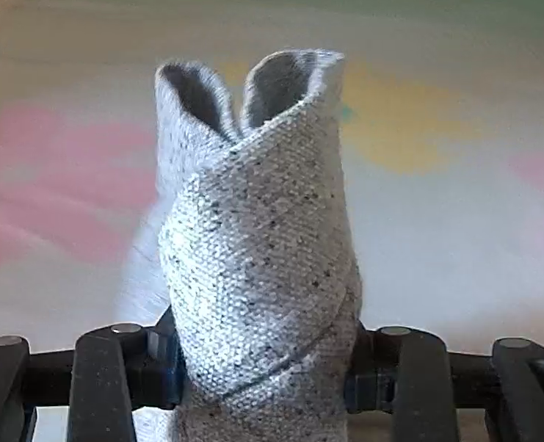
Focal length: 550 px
Let me know the depth of the spot at [362, 181]. A rough figure will do. Tell me briefly. It's about 465 mm away.
Which of the two, the spot at [125, 45] or the spot at [540, 202], is further from the camera? Tell me briefly. The spot at [125, 45] sits farther back.
The spot at [142, 30] or the spot at [409, 366]: which one is farther away from the camera? Tell me briefly. The spot at [142, 30] is further away.
What's the range from the camera to the spot at [377, 28]? A rough figure will do. Tell me briefly. Roughly 703 mm from the viewpoint.
Work out how far the spot at [34, 252] is from the spot at [362, 181]. A rough figure will do. Tell me briefly. About 273 mm.
